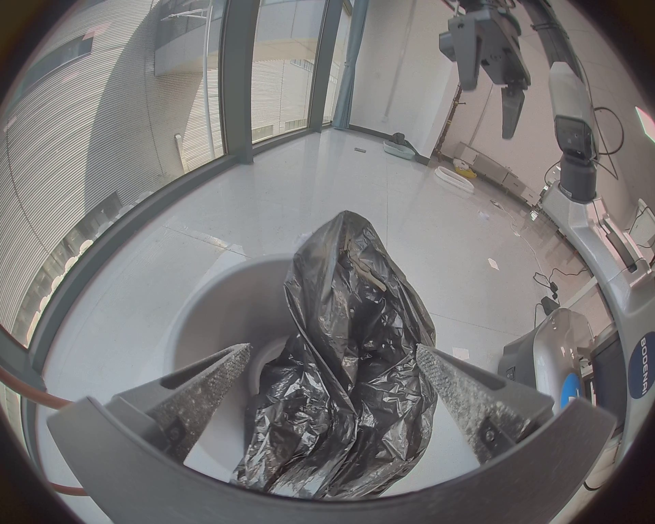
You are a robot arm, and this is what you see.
**Question:** Estimate the distance between the camera and the point at column 273, row 162.
**Answer:** 101.1 cm

**Question:** Measure how far the point at column 485, row 210 and the point at column 302, row 263 are from each other.
**Answer:** 200.6 cm

**Question:** I'd like the distance from the camera to the point at column 485, row 210.
**Answer:** 133.2 cm

**Question:** Would you say the point at column 334, row 205 lies more than 50 cm from where the camera is? (Y/N)
**Answer:** Y

**Question:** The point at column 201, row 131 or the point at column 302, row 263, which one's closer?
**Answer:** the point at column 302, row 263

**Question:** Compared with the point at column 199, row 262, is the point at column 191, row 348 farther from the camera? (Y/N)
**Answer:** N

